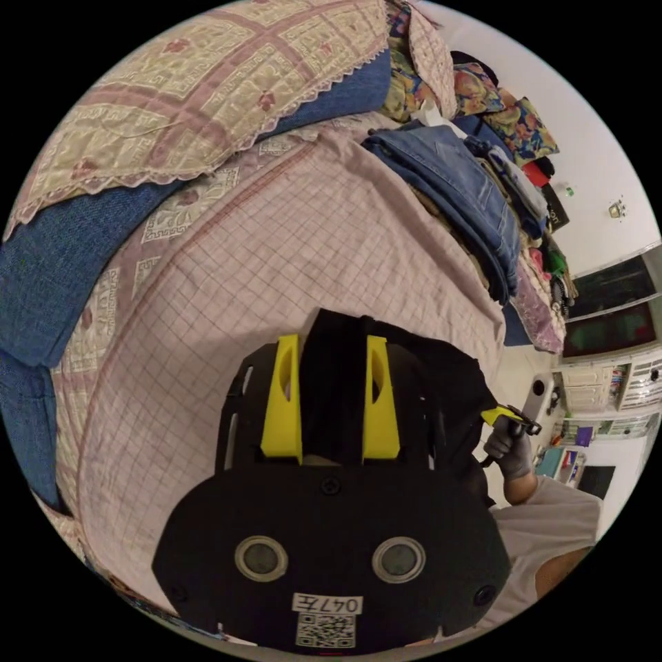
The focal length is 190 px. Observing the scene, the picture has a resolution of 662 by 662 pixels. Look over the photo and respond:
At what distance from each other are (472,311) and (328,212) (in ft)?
1.335

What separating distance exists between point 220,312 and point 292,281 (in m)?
0.115

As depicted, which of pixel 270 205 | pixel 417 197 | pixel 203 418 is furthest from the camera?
pixel 417 197

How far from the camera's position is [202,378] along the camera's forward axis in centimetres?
22.7

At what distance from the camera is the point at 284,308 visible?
27.4 centimetres

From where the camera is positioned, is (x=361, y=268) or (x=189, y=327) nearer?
(x=189, y=327)

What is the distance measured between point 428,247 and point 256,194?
0.367m

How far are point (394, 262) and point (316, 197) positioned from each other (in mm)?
195

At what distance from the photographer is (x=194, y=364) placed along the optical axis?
0.225m

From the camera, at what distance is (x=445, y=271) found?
38.5cm

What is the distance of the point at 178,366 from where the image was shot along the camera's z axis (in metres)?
0.217

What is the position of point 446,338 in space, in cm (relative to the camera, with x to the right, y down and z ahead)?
(24.3, 0.3, 37.3)

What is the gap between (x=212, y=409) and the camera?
22.5cm

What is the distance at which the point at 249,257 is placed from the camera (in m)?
0.266

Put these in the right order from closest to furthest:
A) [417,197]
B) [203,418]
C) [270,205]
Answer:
[203,418] → [270,205] → [417,197]

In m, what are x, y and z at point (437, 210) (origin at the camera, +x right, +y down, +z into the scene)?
(0.230, -0.277, 0.336)

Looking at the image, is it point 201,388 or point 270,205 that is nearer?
point 201,388

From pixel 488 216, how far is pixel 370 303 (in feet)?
1.361

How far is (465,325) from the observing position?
1.310ft

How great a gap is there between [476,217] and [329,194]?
0.341 metres

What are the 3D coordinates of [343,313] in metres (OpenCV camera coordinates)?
(0.017, -0.037, 0.301)

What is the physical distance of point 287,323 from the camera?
10.83 inches
